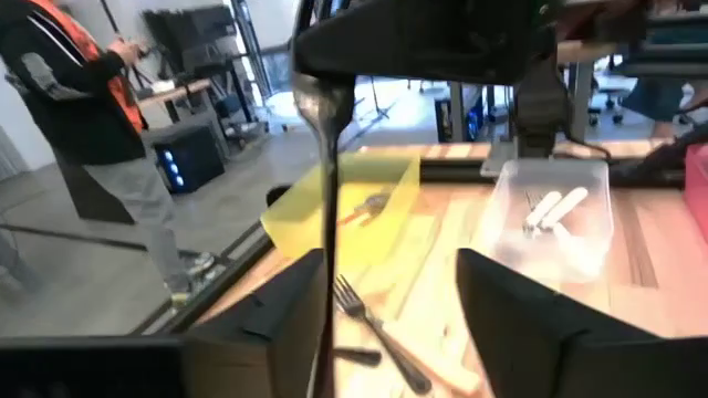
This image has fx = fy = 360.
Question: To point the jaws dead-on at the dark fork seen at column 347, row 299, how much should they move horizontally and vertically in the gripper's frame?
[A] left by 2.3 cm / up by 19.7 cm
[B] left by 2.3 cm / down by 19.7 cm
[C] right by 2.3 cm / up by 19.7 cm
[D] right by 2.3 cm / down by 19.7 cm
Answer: [B] left by 2.3 cm / down by 19.7 cm

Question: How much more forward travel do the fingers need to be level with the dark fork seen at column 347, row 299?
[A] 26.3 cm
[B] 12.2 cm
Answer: [A] 26.3 cm

